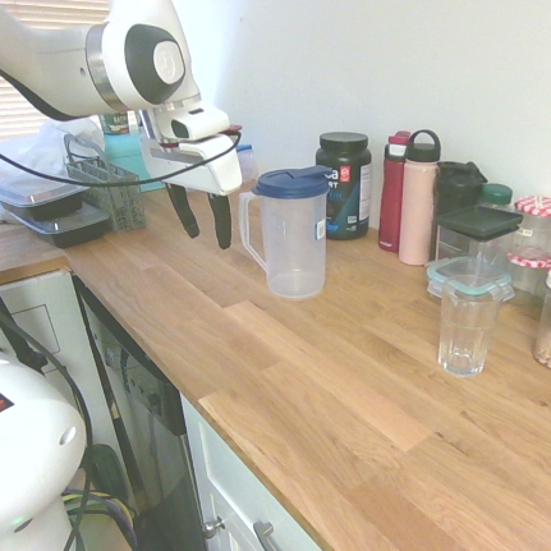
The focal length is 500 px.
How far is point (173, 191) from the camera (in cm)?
78.5
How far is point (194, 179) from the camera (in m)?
0.713
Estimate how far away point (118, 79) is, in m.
0.550
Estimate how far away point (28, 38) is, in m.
0.543
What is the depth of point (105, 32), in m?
0.541
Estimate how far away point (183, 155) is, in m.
0.707
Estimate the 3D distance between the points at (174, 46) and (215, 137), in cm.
11.5
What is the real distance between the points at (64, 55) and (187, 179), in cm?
21.5
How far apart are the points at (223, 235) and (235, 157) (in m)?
0.128
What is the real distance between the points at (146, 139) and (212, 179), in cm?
15.3
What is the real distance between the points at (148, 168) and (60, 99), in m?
0.213
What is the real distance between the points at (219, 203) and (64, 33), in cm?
26.4
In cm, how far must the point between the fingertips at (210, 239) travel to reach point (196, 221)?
4.5
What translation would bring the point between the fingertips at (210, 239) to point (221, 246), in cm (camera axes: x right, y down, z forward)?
2.7, 1.5, -3.6
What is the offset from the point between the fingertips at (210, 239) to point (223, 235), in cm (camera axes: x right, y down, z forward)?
3.1, 0.0, -4.6
